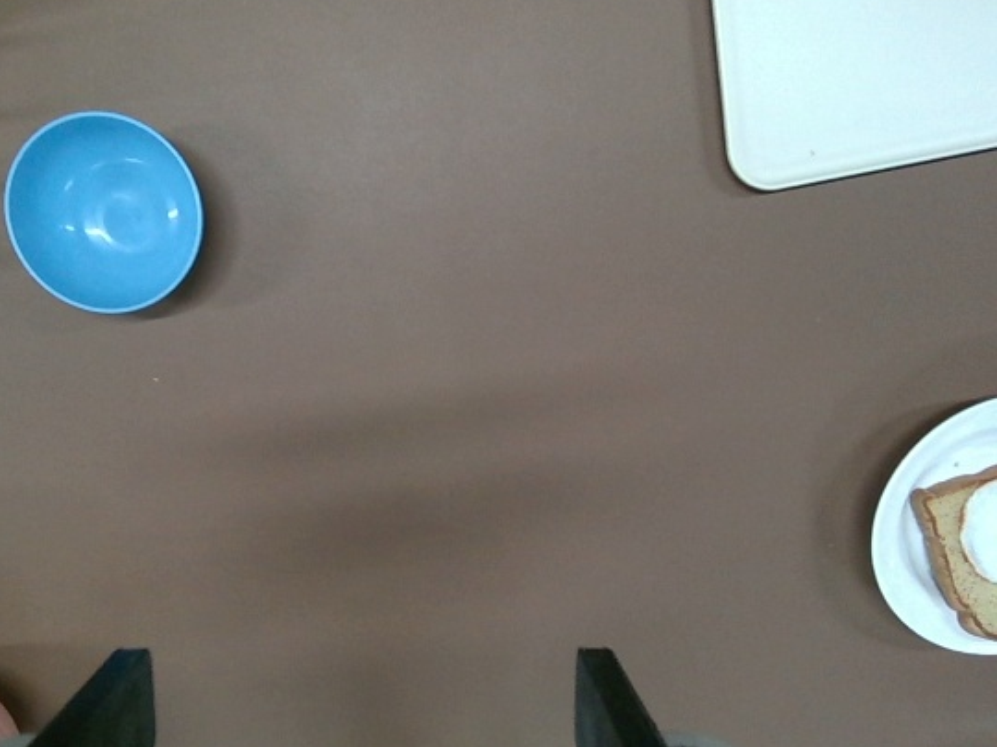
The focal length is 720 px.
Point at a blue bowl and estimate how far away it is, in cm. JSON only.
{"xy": [104, 218], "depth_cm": 53.0}
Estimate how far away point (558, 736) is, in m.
0.631
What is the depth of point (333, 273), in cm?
55.0
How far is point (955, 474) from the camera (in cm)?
58.4
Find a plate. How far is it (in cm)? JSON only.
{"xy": [962, 445], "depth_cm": 57.3}
